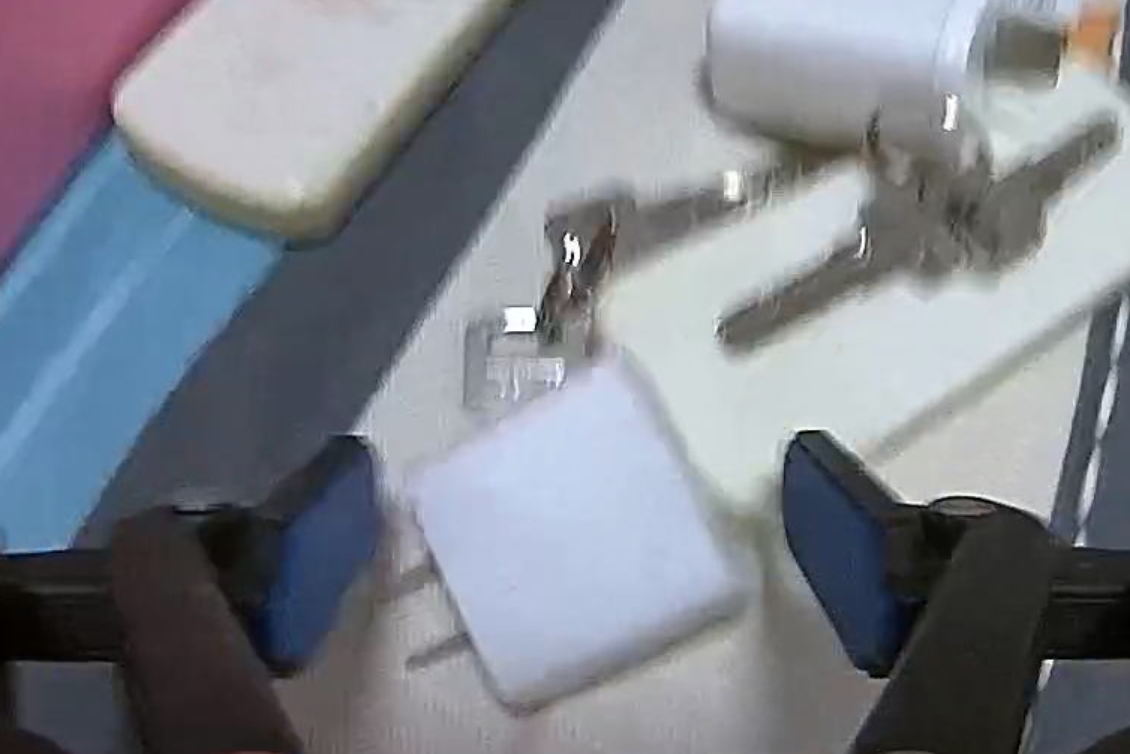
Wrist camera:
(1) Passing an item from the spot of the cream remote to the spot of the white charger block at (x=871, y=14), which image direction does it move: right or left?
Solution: right
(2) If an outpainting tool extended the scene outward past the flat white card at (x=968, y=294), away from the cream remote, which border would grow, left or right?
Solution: right
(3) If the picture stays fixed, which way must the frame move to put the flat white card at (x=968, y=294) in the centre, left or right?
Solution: right
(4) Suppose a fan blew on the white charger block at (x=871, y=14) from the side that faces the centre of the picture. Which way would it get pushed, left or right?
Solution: right
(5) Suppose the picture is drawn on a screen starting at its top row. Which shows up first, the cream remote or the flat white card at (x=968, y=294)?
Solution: the cream remote
